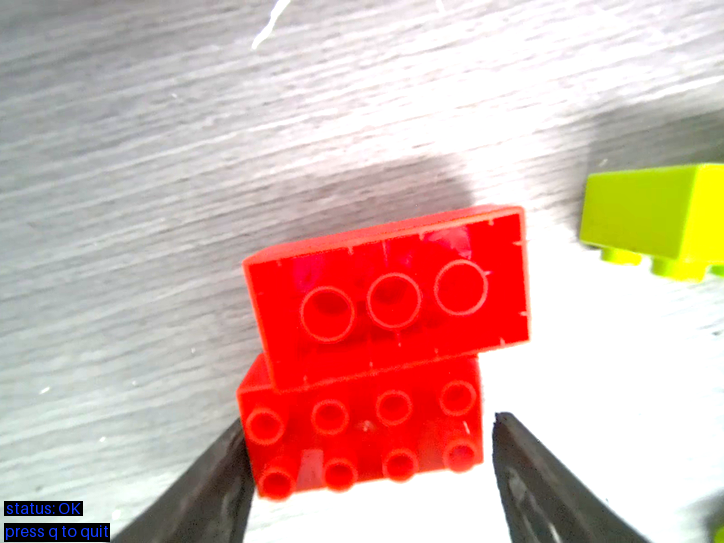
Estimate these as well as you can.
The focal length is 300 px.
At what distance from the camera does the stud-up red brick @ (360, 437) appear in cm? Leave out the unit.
8.2
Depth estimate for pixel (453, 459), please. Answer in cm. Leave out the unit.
8.0
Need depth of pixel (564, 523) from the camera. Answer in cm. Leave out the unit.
6.1
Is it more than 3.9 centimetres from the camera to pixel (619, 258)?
Yes.
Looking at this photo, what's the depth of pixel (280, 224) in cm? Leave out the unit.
9.0
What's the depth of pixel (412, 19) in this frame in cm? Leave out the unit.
7.8
